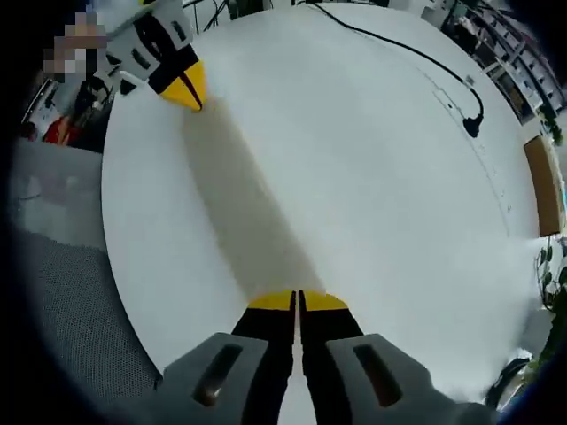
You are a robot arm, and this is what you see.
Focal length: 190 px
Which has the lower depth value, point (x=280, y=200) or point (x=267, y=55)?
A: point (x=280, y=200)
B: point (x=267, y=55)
A
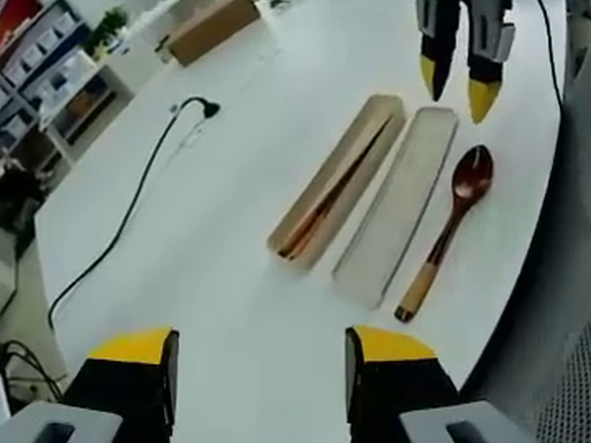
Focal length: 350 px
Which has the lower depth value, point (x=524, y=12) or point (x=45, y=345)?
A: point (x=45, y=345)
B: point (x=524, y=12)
B
